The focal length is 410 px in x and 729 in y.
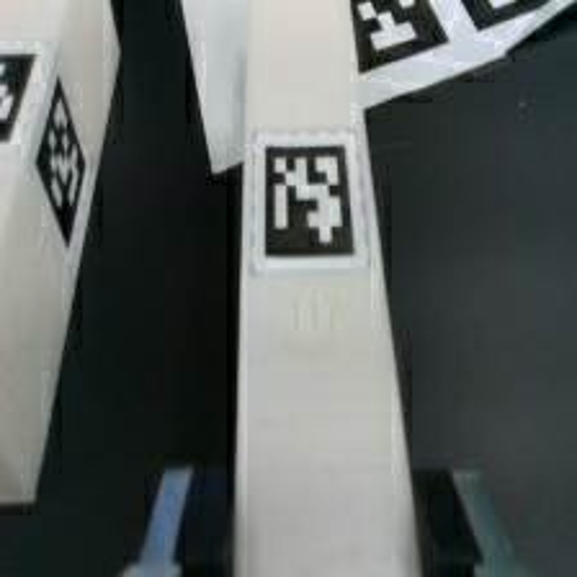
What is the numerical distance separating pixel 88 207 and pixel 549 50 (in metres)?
0.178

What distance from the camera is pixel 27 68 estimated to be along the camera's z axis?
0.109 m

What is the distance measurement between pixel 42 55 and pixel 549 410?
5.83 inches

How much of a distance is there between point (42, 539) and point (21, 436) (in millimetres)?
15

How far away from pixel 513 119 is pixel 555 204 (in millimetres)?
25

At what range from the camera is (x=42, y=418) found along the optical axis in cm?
10.2

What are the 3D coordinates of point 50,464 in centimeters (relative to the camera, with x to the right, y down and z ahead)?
(-6.1, 2.6, 10.3)

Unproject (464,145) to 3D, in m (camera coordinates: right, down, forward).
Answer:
(0.061, -0.028, 0.145)

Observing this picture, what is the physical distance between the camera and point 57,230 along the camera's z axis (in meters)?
0.112

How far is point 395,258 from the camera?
12.7 centimetres

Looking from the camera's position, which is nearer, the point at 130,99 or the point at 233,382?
the point at 233,382

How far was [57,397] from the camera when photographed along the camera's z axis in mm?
109

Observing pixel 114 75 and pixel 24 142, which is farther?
pixel 114 75

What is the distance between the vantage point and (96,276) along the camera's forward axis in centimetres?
12.3

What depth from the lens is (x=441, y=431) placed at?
0.353 feet

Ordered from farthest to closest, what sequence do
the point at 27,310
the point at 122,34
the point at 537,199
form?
the point at 122,34 → the point at 537,199 → the point at 27,310

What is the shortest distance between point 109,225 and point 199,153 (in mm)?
32

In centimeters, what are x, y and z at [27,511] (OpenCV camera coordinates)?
(-6.4, 3.1, 9.8)

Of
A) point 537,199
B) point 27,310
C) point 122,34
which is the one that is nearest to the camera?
point 27,310

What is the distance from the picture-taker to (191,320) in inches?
4.65

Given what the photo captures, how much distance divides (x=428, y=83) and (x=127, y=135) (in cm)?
11.3

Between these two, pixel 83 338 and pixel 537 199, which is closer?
pixel 83 338

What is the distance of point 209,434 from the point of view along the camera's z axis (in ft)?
0.347
